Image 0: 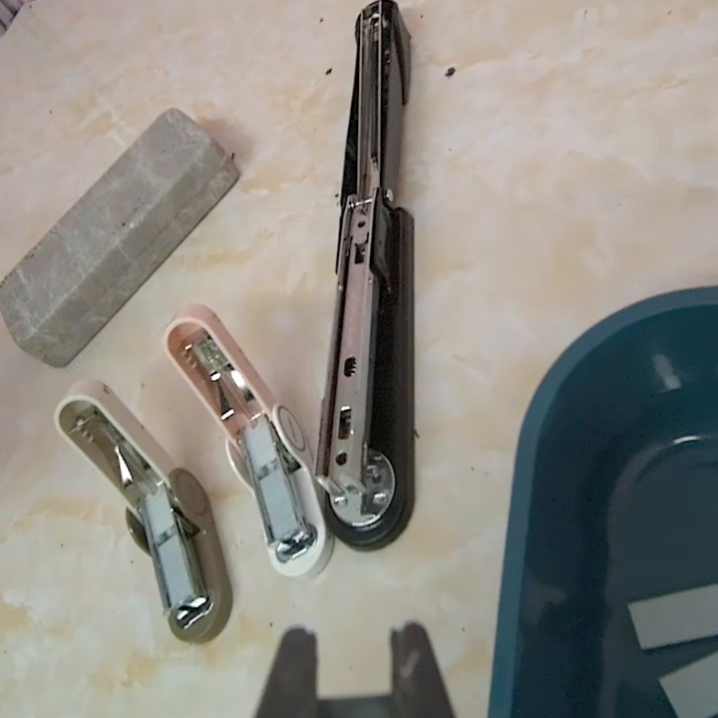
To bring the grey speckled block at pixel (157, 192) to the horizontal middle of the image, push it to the right.
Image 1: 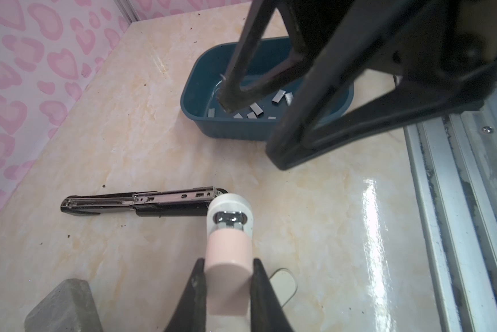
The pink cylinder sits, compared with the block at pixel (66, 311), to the right in the photo.
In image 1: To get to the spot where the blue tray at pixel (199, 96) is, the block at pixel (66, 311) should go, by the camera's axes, 14.6 centimeters to the right, 28.1 centimeters up and 11.7 centimeters forward.
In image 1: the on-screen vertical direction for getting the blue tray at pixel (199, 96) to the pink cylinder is down
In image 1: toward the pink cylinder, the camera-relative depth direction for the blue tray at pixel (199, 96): closer
